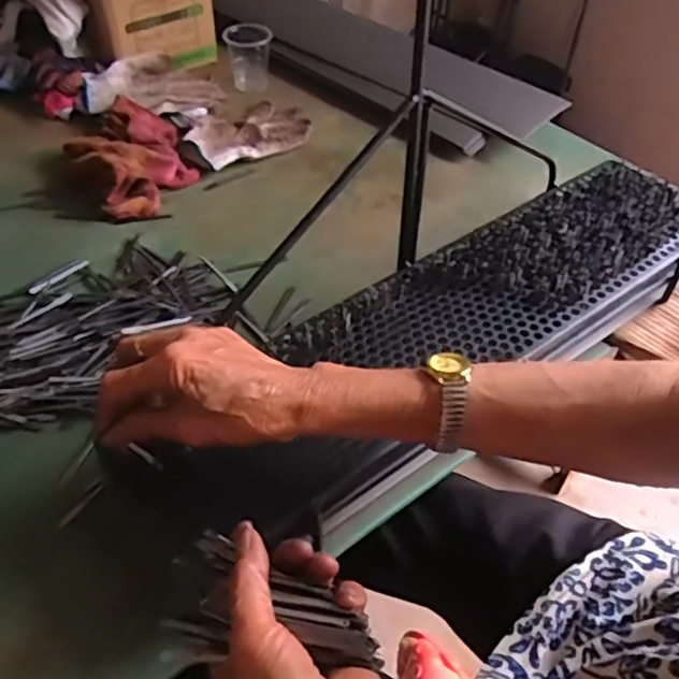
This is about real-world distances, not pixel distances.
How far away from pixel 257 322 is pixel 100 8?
56.1 centimetres

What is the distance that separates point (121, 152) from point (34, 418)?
1.247 feet

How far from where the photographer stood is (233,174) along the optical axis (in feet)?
2.722

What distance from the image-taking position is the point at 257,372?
404 mm

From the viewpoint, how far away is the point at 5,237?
29.04 inches

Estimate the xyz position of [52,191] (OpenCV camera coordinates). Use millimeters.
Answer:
(-343, -176, 787)

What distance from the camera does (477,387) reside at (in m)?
0.395

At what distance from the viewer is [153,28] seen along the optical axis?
37.40 inches

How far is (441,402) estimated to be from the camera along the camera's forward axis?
0.395 meters

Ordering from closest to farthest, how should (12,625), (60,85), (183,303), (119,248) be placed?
(12,625) < (183,303) < (119,248) < (60,85)

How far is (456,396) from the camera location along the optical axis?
1.300 ft

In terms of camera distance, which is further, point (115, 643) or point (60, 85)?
point (60, 85)

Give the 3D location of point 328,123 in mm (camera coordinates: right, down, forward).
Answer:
(-16, -304, 927)

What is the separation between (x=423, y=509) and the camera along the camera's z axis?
1.824 feet

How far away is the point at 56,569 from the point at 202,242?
388 millimetres

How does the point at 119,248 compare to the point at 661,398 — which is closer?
the point at 661,398

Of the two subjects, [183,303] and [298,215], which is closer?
[183,303]

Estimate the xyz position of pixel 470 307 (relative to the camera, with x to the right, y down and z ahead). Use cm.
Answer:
(11.3, -2.7, 57.3)

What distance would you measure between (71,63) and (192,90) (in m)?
0.173

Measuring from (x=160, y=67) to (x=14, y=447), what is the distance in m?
0.666

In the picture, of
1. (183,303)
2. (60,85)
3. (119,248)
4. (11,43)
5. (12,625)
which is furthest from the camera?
(11,43)

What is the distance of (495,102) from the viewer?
0.988 metres

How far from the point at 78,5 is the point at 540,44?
1191 millimetres
